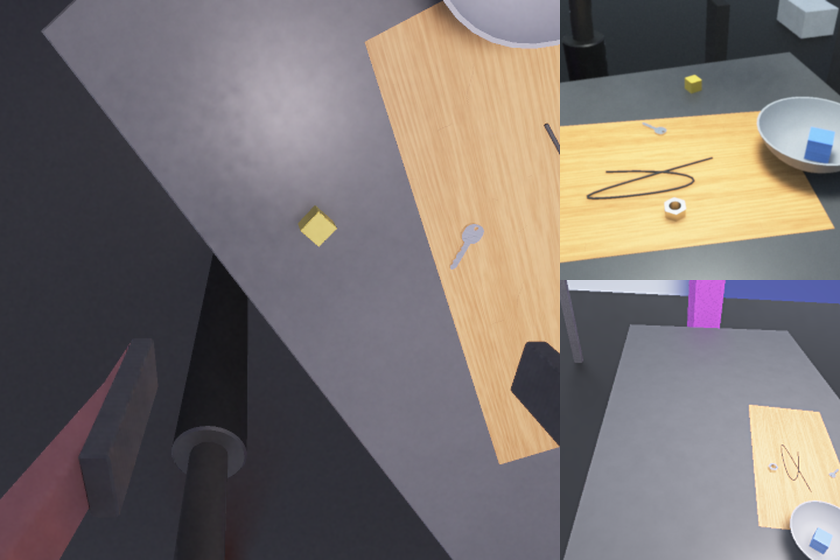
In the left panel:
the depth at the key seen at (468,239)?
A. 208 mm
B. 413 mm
B
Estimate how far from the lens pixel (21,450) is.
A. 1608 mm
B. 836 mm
A
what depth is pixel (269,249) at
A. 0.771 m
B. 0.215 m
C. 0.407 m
C
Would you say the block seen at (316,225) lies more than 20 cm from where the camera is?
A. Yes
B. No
A
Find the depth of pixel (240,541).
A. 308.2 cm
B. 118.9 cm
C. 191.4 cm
C
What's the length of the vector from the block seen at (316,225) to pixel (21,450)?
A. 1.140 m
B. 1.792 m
B
